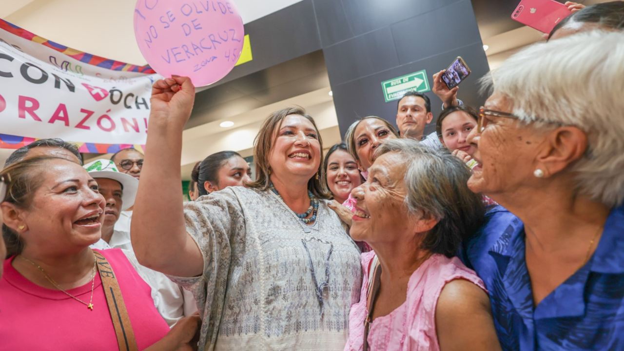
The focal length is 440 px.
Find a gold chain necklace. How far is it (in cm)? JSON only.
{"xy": [62, 289], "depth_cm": 94.5}
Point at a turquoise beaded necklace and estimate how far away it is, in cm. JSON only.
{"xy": [309, 209], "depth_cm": 109.0}
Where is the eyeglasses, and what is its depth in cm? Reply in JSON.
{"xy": [490, 112], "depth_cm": 72.0}
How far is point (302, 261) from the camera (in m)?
0.918
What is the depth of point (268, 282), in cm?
88.3
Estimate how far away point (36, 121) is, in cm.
158.0
